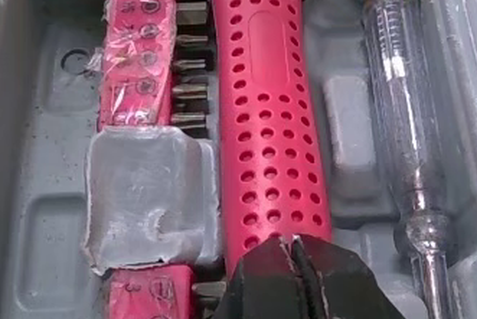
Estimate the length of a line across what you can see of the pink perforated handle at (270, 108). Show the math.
Physical size ≈ 2.0 cm
Endpoints: (219, 112), (310, 105)
Apparent size = √((310 - 219)² + (112 - 105)²) = 91 px
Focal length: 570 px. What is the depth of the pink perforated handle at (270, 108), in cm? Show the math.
Distance = focal length · physical size / apparent size = 570 · 2.0 / 91 = 12.5 cm
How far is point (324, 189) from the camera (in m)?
0.121
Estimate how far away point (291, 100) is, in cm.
12.5
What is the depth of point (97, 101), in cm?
14.5
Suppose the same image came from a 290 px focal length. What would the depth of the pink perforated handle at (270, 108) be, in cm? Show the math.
Distance = focal length · physical size / apparent size = 290 · 2.0 / 91 = 6.4 cm
